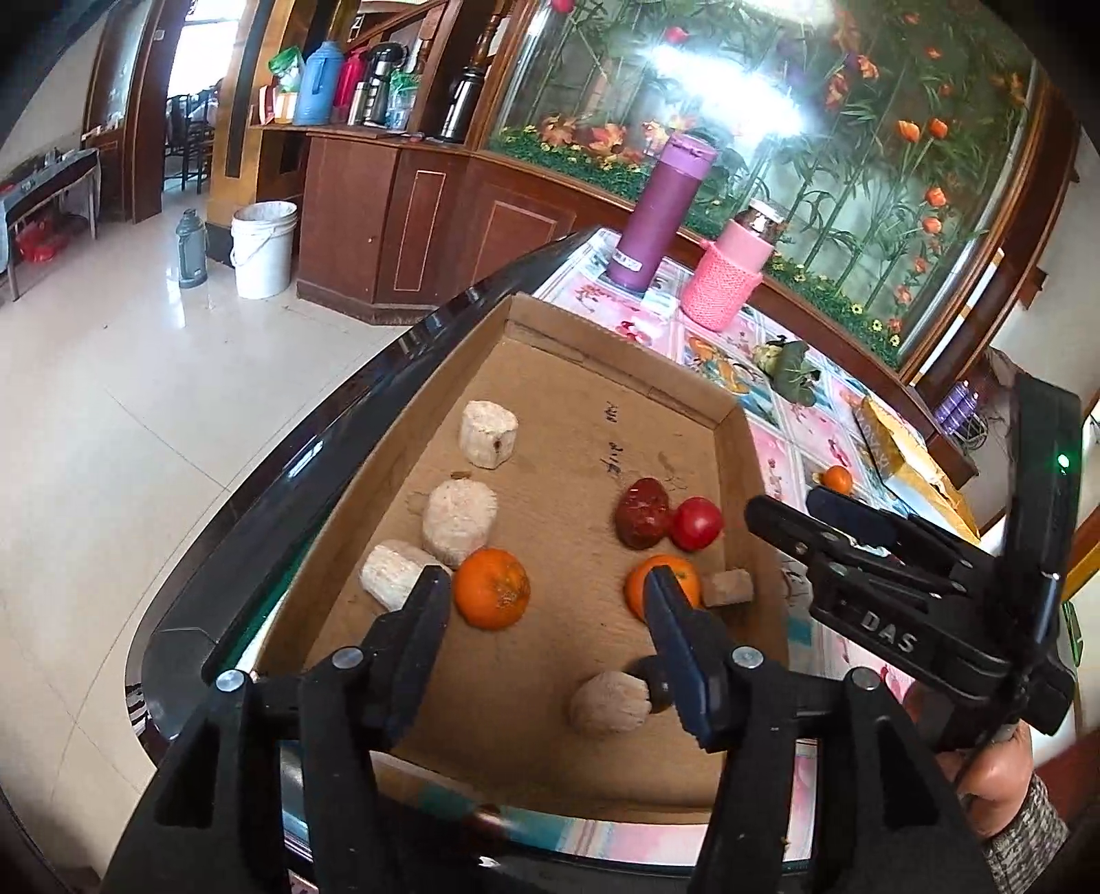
Query: Is the breadth of the red tomato at (696,524) smaller than 0.02 m? (yes/no)
Result: No.
Query: What's the depth of the shallow cardboard tray at (590,358) in this frame (metres)? Round it. Leave out the unit.
Result: 0.33
